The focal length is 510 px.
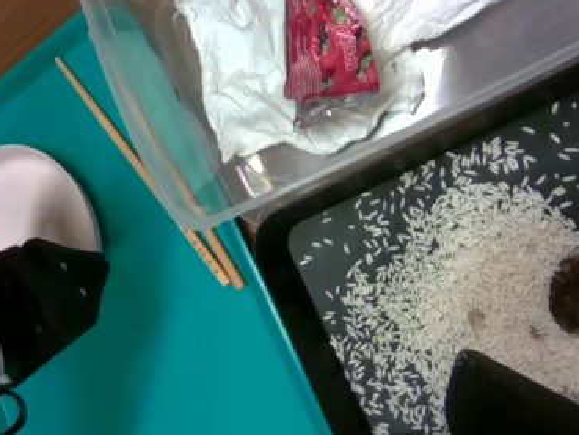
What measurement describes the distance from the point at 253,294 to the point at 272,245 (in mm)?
39

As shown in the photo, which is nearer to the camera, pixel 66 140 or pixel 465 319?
pixel 465 319

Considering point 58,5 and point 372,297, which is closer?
point 372,297

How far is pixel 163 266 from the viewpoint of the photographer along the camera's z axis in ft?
1.253

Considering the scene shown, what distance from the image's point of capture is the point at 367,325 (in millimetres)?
343

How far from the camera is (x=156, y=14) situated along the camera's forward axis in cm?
35.1

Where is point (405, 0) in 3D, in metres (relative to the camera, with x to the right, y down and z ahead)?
(0.067, -0.128, 0.308)

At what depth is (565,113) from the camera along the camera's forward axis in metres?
0.307

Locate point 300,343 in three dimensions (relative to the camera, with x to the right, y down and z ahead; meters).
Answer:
(0.006, 0.082, 0.344)

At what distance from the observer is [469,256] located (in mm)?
323

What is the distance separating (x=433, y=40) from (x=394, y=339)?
0.185 metres

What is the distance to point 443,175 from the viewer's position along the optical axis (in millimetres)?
327

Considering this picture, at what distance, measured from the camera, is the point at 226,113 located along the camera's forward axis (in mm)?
346

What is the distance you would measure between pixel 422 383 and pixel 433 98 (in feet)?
0.572

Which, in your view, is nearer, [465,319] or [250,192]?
[465,319]

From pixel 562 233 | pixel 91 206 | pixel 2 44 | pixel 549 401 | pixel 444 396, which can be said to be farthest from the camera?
pixel 2 44

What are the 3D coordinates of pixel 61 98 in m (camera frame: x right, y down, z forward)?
(-0.193, -0.101, 0.404)

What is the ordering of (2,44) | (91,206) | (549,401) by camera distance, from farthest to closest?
(2,44) → (91,206) → (549,401)

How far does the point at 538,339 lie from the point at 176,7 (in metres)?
0.307

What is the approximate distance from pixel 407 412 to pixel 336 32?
0.234 meters

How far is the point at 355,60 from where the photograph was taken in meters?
0.285

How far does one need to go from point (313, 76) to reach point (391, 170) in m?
0.081

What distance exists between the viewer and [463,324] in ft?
1.065
